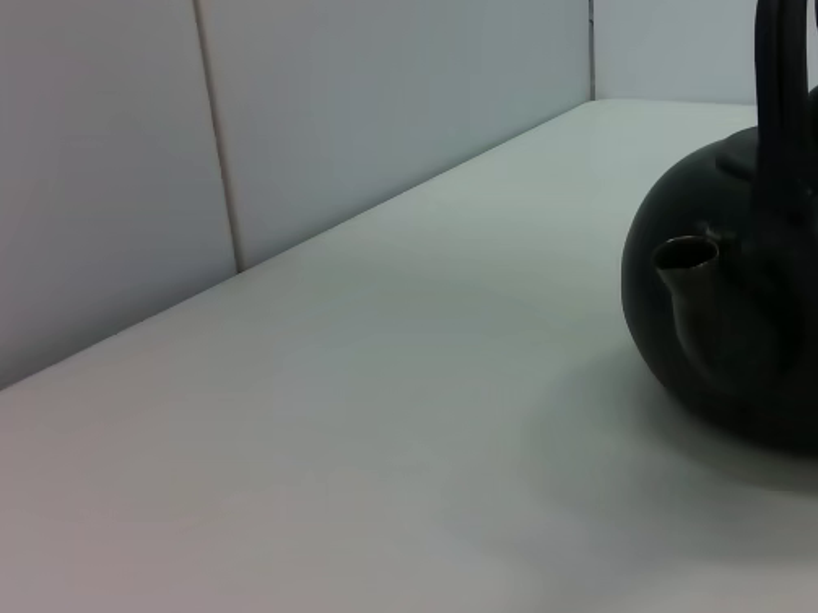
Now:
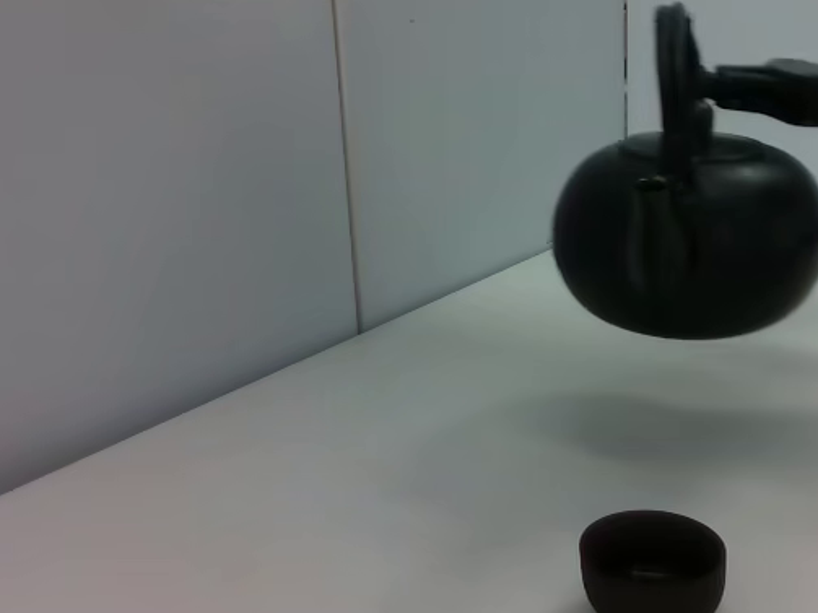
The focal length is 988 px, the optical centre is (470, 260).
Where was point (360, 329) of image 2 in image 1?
[239, 265]
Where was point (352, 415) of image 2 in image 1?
[204, 415]
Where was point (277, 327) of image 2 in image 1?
[105, 277]
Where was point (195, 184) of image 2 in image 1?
out of view
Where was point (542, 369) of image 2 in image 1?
[490, 329]
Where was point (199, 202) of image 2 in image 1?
out of view
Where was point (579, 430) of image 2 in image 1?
[547, 435]
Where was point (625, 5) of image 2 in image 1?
out of view
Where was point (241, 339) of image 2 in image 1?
[45, 297]
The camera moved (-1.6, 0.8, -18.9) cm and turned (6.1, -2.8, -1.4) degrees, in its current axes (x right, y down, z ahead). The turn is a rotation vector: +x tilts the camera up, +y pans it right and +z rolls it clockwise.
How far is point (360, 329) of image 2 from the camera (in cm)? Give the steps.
In image 1: (239, 265)
Lens distortion: small
Corrected for the turn = (239, 265) rotated by (-6.1, 2.8, 1.4) degrees = (287, 365)
Parallax in x = 287 - 360 = -73 px
Pixels from centre = 287 - 470 = -183 px
Depth = (focal length * move right - pixels from centre * move ahead) / parallax = (988 * (-1.6) - (-183) * (-18.9)) / (-73) = (-1580.8 - 3458.7) / (-73) = -5039.5 / (-73) = 69.0 cm
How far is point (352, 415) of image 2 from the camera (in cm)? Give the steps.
In image 1: (204, 415)
Lens distortion: small
Corrected for the turn = (204, 415) rotated by (-6.1, 2.8, 1.4) degrees = (245, 516)
Parallax in x = 245 - 352 = -107 px
Pixels from centre = 245 - 470 = -225 px
Depth = (focal length * move right - pixels from centre * move ahead) / parallax = (988 * (-1.6) - (-225) * (-18.9)) / (-107) = (-1580.8 - 4252.5) / (-107) = -5833.3 / (-107) = 54.5 cm
